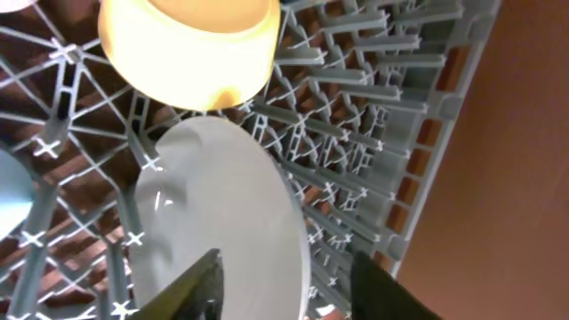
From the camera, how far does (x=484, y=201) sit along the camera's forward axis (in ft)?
1.16

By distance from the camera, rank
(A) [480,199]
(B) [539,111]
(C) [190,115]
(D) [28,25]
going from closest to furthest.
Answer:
(D) [28,25] < (C) [190,115] < (B) [539,111] < (A) [480,199]

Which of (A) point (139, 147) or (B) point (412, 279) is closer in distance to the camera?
(A) point (139, 147)

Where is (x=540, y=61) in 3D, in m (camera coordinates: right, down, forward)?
(0.293, -0.111, 0.325)

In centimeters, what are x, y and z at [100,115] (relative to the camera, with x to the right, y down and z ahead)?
(-14.6, -3.5, 22.9)

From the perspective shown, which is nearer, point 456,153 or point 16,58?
point 16,58

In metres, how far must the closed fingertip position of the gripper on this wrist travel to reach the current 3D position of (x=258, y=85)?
0.14

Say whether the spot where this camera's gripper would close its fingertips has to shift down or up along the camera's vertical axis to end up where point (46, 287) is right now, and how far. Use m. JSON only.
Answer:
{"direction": "down", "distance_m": 0.073}

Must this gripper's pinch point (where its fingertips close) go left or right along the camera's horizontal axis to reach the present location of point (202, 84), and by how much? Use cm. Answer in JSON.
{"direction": "left", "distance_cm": 4.8}

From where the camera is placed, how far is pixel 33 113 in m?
0.21

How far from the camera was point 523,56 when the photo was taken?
336 millimetres

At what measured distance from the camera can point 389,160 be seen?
385mm

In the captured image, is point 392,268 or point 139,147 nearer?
point 139,147

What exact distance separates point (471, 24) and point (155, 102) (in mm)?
357

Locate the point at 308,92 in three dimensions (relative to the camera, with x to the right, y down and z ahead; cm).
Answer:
(2.9, -7.5, 32.2)

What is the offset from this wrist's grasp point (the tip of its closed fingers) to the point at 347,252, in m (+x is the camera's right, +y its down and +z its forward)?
(0.086, 0.088, 0.286)

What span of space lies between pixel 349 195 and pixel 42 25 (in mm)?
347

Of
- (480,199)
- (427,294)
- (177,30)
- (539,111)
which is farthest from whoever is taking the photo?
(427,294)

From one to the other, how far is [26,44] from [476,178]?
46.3 cm

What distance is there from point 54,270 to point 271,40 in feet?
0.83

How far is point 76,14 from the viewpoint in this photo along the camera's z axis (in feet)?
0.69

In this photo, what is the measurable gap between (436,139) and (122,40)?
1.138 feet

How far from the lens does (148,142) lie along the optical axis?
0.777 ft

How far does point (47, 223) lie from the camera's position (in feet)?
0.60

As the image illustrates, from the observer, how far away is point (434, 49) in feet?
1.19

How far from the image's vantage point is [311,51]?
249mm

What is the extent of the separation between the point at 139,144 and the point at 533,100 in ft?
1.36
